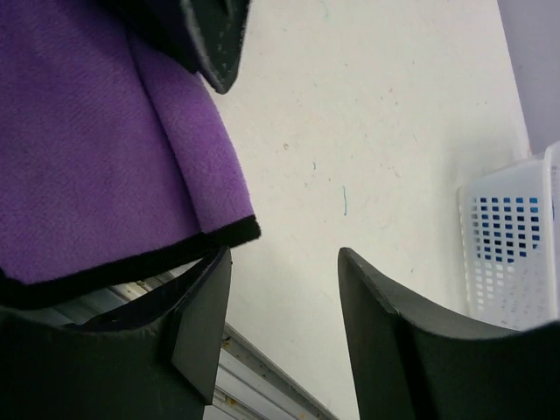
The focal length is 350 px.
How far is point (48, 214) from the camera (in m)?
0.13
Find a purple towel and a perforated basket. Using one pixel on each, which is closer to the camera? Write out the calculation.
Purple towel: pixel (123, 183), depth ≈ 14.7 cm
Perforated basket: pixel (510, 227), depth ≈ 39.3 cm
Depths: 14.7 < 39.3
Answer: purple towel
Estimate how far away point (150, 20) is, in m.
0.14
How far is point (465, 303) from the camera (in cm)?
46.7
